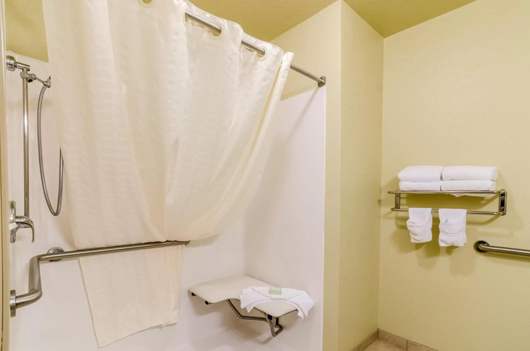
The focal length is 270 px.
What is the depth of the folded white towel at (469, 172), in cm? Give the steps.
Endpoints: (441, 172), (497, 173)
True size ≈ 27.1 cm
Size in pixels = √((497 - 441)² + (173 - 172)²) = 56 px
Depth = focal length × true size / size in pixels = 270 × 27.1 / 56 = 130.7 cm
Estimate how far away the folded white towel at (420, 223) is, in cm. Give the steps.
Endpoints: (419, 208), (419, 243)
True size ≈ 18.6 cm
Size in pixels = 243 - 208 = 35 px
Depth = focal length × true size / size in pixels = 270 × 18.6 / 35 = 143.5 cm
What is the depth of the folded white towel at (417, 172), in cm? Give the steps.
Endpoints: (397, 173), (441, 173)
True size ≈ 23.4 cm
Size in pixels = 441 - 397 = 44 px
Depth = focal length × true size / size in pixels = 270 × 23.4 / 44 = 143.6 cm
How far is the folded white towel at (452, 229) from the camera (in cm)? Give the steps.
Endpoints: (452, 208), (452, 245)
True size ≈ 18.2 cm
Size in pixels = 245 - 208 = 37 px
Depth = focal length × true size / size in pixels = 270 × 18.2 / 37 = 132.8 cm
